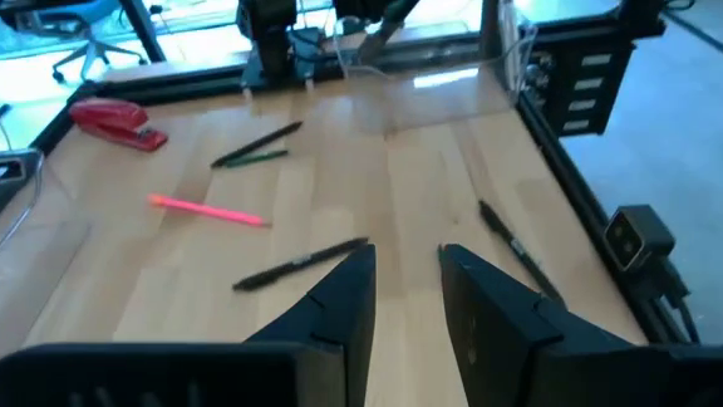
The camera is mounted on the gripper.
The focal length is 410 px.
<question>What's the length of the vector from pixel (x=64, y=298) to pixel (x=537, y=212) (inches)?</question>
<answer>20</answer>
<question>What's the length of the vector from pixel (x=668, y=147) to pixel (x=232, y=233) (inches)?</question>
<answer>77</answer>
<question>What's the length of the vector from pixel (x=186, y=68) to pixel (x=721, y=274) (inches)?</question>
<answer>65</answer>
